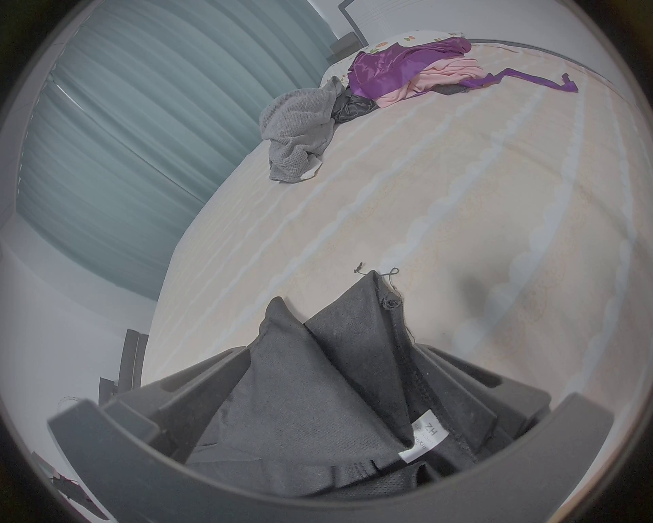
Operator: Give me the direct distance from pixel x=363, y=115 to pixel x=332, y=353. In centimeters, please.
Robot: 41.6 centimeters
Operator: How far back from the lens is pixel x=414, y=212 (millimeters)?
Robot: 140 millimeters
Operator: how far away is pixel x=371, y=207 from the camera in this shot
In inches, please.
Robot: 6.7 inches
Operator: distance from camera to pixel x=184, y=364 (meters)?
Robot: 0.256 meters
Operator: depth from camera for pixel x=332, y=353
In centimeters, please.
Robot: 11.8 centimeters
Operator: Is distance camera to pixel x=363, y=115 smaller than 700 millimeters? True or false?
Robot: True
